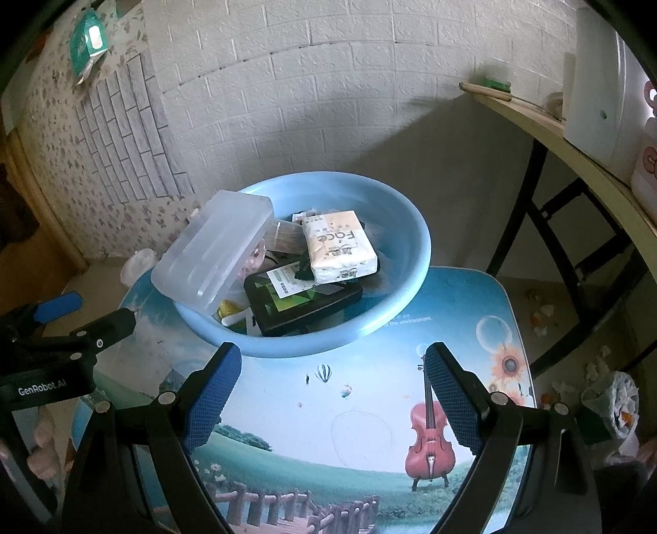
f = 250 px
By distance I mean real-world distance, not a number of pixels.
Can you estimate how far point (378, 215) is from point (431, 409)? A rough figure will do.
Approximately 21 cm.
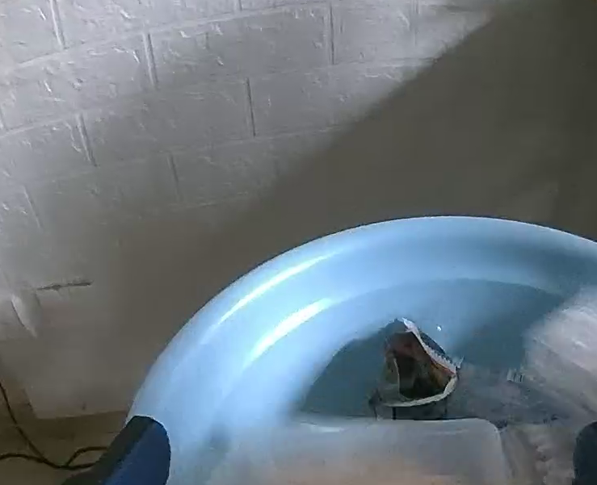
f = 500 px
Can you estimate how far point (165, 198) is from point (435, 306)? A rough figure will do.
Approximately 44 cm.
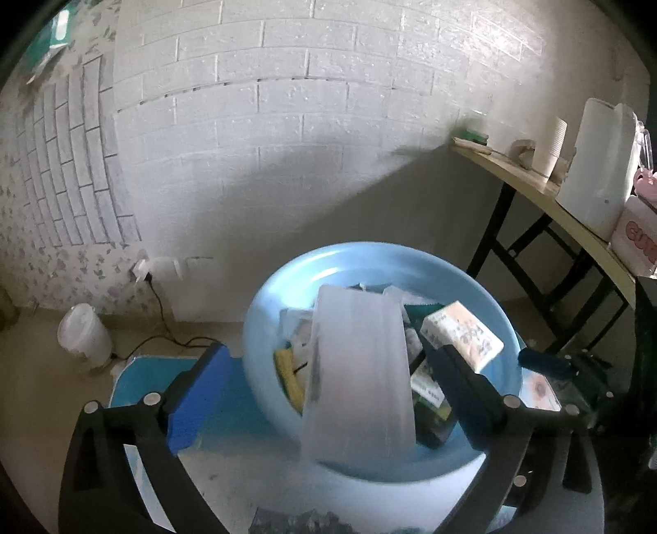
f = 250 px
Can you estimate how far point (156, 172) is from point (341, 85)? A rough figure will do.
Approximately 49 cm.
